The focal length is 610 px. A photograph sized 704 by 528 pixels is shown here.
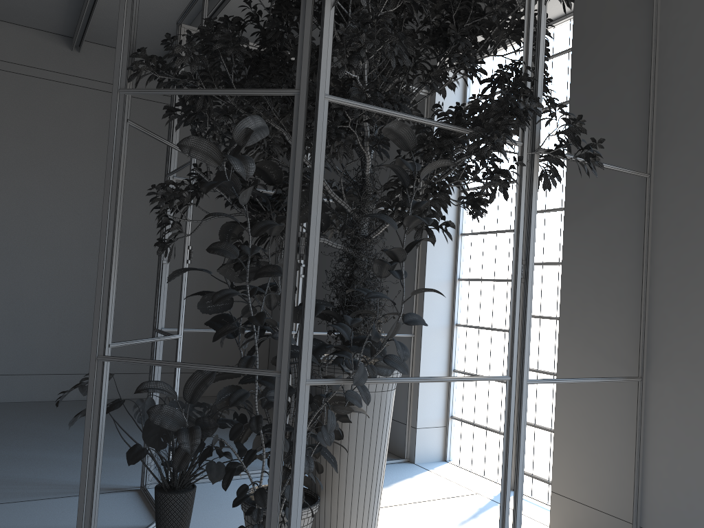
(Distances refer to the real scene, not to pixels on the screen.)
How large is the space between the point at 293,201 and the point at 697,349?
7.39ft

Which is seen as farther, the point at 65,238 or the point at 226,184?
the point at 65,238

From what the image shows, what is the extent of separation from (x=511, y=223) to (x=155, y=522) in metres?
3.49

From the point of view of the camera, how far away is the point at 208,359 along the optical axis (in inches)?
319

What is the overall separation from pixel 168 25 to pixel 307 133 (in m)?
4.69

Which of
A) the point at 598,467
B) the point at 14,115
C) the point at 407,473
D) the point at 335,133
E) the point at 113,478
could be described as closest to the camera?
the point at 335,133

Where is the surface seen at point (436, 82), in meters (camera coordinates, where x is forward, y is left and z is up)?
(3.34, -0.46, 0.99)

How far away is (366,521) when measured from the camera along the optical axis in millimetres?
3362

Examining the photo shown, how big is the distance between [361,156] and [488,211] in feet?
7.81

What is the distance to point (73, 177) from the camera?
23.9 feet

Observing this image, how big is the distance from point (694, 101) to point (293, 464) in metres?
2.78

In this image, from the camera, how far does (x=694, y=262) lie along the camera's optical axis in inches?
125

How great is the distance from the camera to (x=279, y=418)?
7.58 feet

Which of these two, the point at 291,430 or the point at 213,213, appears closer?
the point at 213,213

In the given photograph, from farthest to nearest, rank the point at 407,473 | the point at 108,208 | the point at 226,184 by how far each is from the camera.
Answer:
the point at 407,473 → the point at 108,208 → the point at 226,184

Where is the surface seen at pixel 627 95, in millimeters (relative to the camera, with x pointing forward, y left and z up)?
(3611, -1631, 1000)

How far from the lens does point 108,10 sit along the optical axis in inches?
256

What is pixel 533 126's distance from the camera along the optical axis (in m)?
2.98

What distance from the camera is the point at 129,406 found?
23.4 feet

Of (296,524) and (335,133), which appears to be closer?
(296,524)

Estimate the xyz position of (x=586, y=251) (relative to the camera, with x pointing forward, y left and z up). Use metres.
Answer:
(3.78, -1.45, 0.07)

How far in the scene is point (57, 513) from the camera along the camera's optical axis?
3.81m

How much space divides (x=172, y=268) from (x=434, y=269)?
12.6 feet
